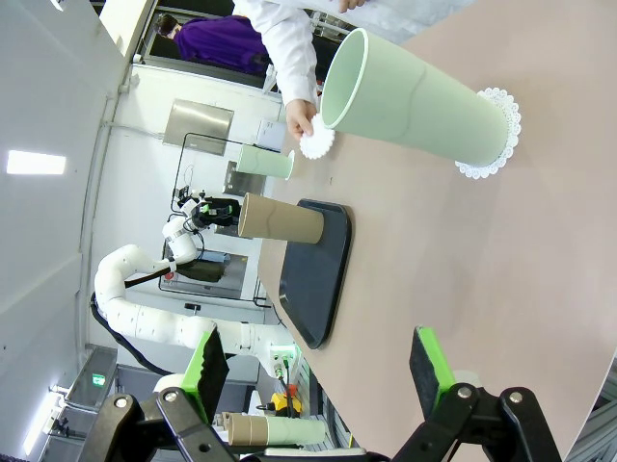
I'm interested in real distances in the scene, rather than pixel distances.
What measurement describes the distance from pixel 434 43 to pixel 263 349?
3.224 ft

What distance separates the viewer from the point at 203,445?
0.254 ft

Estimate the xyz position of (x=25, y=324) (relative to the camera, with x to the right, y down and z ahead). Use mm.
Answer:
(-2552, 750, 2285)

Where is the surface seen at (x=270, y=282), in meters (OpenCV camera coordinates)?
(-0.132, 0.129, 1.063)

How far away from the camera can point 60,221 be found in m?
2.934

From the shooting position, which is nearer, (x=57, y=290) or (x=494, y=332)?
(x=494, y=332)

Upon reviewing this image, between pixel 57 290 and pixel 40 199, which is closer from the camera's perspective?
pixel 40 199

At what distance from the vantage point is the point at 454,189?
34.7 centimetres

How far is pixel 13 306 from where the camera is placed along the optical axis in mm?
2082

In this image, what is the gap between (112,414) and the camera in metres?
0.084

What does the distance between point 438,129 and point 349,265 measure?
33.0 cm

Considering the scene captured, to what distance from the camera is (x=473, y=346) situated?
0.932ft

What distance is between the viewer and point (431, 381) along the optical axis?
0.348ft

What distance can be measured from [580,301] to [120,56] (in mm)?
4714

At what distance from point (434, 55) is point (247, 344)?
3.171 feet

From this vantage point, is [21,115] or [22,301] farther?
[22,301]

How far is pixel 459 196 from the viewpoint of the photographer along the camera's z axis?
1.108ft

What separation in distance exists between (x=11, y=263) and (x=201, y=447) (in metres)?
3.067

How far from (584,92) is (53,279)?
395.0 cm

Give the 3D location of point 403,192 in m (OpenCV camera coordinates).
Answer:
(0.117, -0.063, 0.441)

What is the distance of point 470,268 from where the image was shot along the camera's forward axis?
307mm

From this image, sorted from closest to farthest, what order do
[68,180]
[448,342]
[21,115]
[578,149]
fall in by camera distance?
[578,149], [448,342], [21,115], [68,180]

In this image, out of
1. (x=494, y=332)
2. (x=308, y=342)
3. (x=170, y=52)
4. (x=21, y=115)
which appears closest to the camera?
(x=494, y=332)
